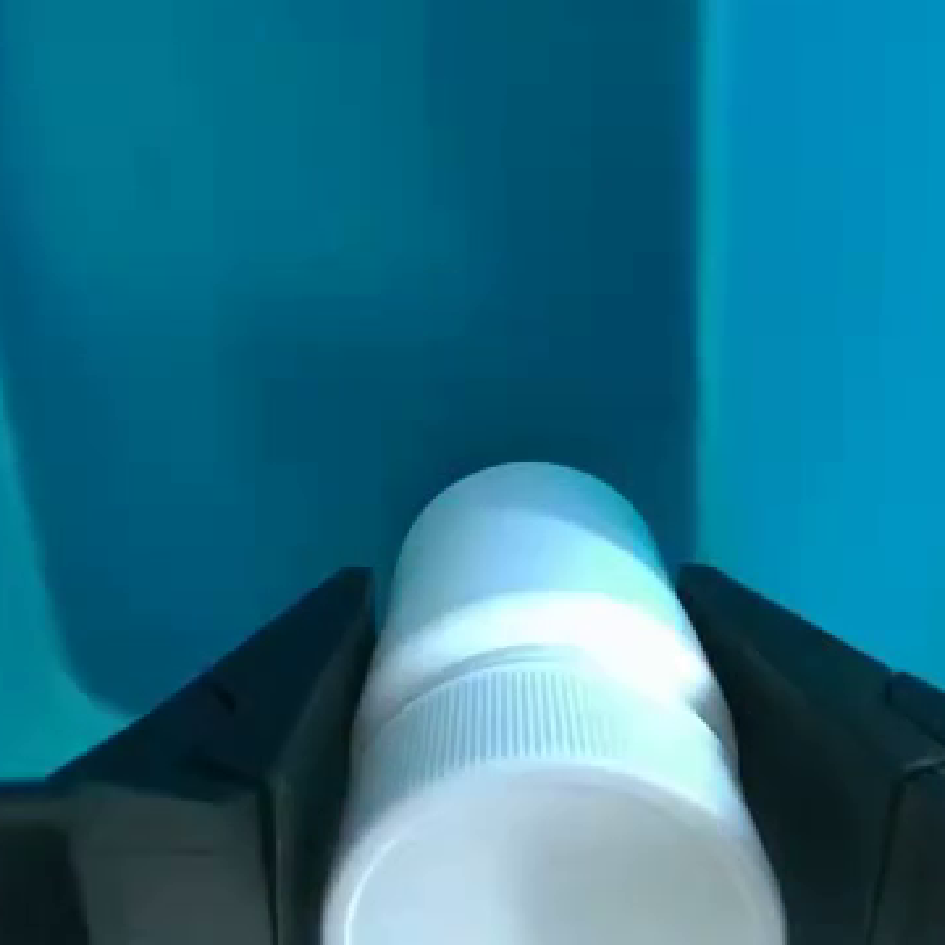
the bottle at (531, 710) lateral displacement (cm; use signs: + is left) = 0.5
